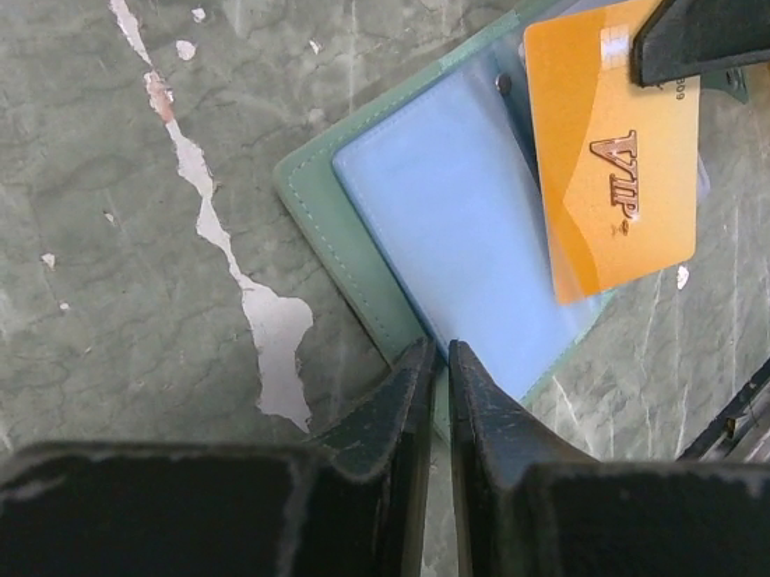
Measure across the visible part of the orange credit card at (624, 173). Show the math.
Actual size ≈ 8.2 cm
Edges: (604, 9), (638, 275)
Size in pixels = √((638 − 604)² + (275 − 9)²) = 268 px
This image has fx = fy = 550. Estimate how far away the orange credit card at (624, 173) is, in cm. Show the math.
Depth = focal length × actual size ÷ size in pixels = 550 × 8.2 ÷ 268 = 16.8 cm
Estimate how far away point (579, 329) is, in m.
0.19
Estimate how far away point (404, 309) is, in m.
0.14
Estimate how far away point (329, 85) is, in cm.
13.8
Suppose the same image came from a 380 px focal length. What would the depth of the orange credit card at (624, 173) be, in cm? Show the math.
Depth = focal length × actual size ÷ size in pixels = 380 × 8.2 ÷ 268 = 11.6 cm
